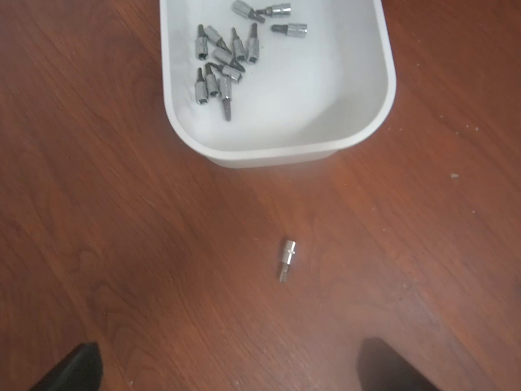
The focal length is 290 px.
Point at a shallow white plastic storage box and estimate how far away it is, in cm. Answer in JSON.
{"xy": [314, 96], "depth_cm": 27.6}
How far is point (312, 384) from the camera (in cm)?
22.9
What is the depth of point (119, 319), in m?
0.250
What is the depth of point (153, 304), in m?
0.251
